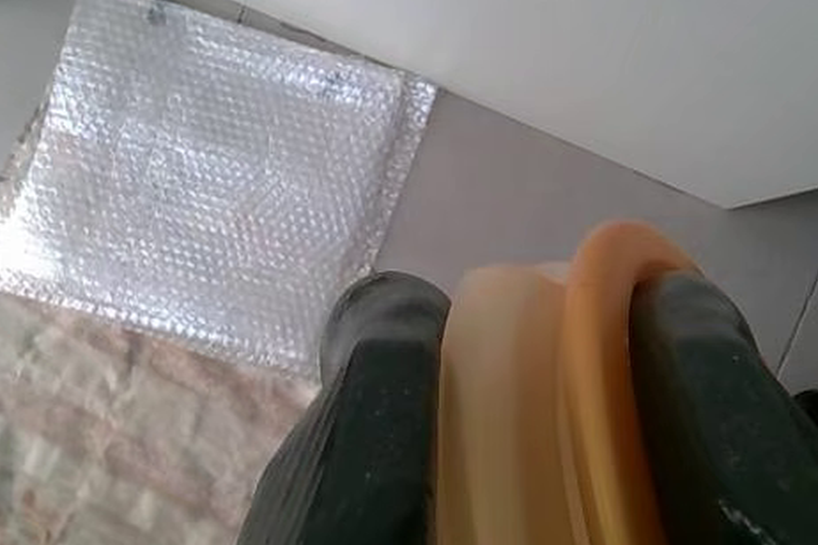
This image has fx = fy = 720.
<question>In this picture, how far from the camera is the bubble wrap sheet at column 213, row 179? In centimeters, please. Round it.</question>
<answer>Approximately 62 centimeters</answer>
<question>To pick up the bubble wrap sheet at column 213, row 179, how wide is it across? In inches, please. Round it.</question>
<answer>Approximately 12 inches</answer>
